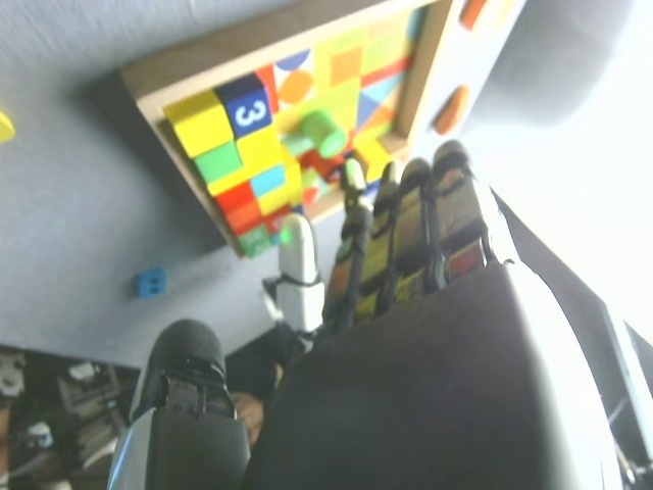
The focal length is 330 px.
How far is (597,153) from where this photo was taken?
1.386 feet

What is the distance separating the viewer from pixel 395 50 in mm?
274

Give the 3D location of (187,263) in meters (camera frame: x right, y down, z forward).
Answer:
(-0.177, 0.004, 0.368)

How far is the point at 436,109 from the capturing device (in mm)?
399

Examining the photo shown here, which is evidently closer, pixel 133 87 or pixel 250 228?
pixel 133 87

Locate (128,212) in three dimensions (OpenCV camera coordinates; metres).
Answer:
(-0.171, -0.037, 0.259)

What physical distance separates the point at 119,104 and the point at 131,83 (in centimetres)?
2.8

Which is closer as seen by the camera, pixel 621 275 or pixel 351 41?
pixel 351 41

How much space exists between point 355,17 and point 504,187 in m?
0.468

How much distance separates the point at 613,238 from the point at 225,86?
0.537 meters

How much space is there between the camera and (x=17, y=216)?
207 millimetres

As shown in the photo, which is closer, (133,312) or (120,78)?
(120,78)

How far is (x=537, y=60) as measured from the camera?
41.3 centimetres

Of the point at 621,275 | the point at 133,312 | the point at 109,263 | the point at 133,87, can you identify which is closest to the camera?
the point at 133,87

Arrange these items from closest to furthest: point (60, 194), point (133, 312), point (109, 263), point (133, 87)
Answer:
point (133, 87) < point (60, 194) < point (109, 263) < point (133, 312)

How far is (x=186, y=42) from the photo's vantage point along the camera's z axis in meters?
0.181

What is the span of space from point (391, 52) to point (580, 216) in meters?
0.399

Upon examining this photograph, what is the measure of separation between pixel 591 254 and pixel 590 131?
206 millimetres

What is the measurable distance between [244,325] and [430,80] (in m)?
0.568

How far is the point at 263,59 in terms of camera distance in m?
0.186

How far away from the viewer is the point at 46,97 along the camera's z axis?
0.163 meters

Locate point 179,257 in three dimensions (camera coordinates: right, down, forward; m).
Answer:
(-0.176, -0.003, 0.349)

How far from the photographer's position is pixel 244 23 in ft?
0.618
